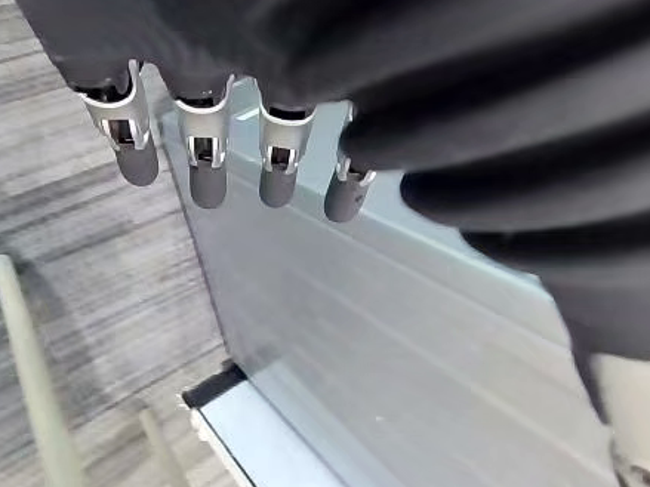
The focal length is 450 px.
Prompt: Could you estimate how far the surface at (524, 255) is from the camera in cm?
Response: 6.7

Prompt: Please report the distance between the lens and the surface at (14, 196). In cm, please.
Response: 52.5

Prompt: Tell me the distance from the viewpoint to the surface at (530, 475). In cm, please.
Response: 34.2

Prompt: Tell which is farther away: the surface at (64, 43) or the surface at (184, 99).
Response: surface at (184, 99)

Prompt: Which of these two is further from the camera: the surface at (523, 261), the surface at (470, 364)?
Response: surface at (470, 364)

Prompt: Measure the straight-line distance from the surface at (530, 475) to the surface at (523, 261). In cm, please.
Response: 34.8

